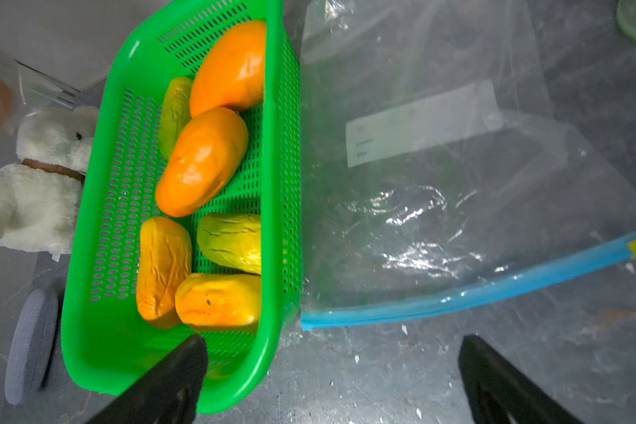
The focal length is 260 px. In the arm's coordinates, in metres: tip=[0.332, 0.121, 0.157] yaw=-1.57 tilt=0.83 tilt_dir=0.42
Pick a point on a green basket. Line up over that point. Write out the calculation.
Green basket: pixel (277, 85)
Spot straight below the gripper: (407, 308)
Error right in the picture ≈ -0.073 m
Error up in the picture ≈ 0.157 m
Picture right, in the arm's axes = (cos(yaw), sin(yaw)) = (cos(-1.57), sin(-1.57)) = (0.001, -1.000)
Picture up, in the arm's axes = (-sin(yaw), cos(yaw)) = (1.000, 0.001)
Move = error right × picture right + error up × picture up = -0.073 × (0.001, -1.000) + 0.157 × (1.000, 0.001) = (0.157, 0.073) m
Goal = tip + move = (0.332, 0.121) + (0.157, 0.073) = (0.489, 0.194) m
Distance to move = √(0.157² + 0.073²) = 0.173 m
Lined up before the move (within 0.02 m)? 0.173 ≥ 0.02, so no
